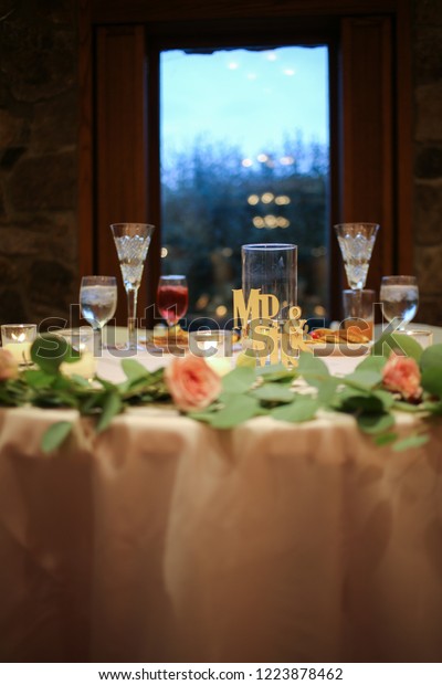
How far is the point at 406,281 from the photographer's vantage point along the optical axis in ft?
5.02

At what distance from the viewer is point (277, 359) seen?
44.4 inches

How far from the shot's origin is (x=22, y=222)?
325 cm

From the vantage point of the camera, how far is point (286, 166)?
486 centimetres

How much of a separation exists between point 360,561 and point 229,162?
463 cm

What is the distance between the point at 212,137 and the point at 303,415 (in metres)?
4.35

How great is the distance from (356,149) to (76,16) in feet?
4.76

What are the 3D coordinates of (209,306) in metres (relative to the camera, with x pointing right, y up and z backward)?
(-0.10, 0.30, -5.55)

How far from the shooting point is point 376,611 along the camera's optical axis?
0.74 m

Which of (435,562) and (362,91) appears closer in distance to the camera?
(435,562)

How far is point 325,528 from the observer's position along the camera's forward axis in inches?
29.0

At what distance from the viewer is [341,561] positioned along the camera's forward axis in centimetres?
74

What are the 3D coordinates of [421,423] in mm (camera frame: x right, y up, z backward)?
(215, -87, -723)

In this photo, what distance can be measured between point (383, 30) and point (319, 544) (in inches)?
114

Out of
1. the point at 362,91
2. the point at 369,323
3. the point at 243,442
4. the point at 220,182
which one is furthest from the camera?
the point at 220,182

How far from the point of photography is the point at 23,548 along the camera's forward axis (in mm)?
788

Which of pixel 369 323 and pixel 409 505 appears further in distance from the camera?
pixel 369 323

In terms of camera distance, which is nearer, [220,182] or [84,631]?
[84,631]

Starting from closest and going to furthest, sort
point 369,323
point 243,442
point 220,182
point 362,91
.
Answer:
1. point 243,442
2. point 369,323
3. point 362,91
4. point 220,182

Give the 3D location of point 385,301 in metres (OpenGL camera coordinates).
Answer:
(0.36, 0.09, -1.49)

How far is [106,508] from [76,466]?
2.2 inches

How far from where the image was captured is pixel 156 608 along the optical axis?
2.42ft

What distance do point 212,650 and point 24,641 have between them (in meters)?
0.23
